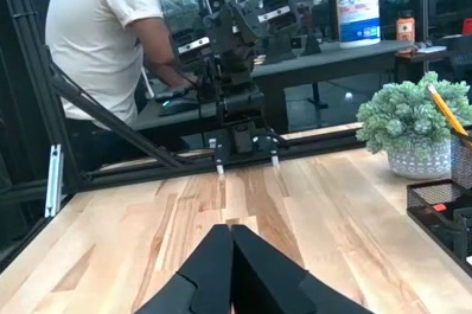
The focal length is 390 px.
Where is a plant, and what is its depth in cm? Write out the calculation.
Location: (406, 125)
Edges: (392, 84), (437, 144)
Span in pixels = √((437 − 392)² + (144 − 84)²) = 75 px
Physical span ≈ 10.2 cm
Distance from the camera = focal length × physical span / span in pixels = 390 × 10.2 / 75 = 53.0 cm
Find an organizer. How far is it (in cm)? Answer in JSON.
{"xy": [471, 225], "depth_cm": 35.2}
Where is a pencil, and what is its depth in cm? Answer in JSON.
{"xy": [445, 110], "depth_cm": 46.0}
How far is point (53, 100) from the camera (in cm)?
72.5
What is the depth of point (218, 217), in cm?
56.3
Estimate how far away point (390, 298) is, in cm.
34.1
